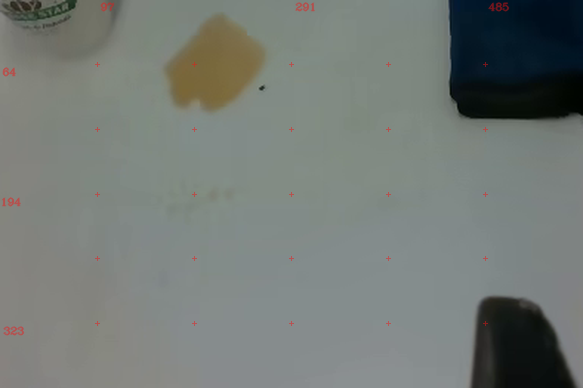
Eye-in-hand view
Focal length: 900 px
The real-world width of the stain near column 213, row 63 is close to 7 centimetres.
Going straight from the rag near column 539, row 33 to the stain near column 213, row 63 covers 21 centimetres.
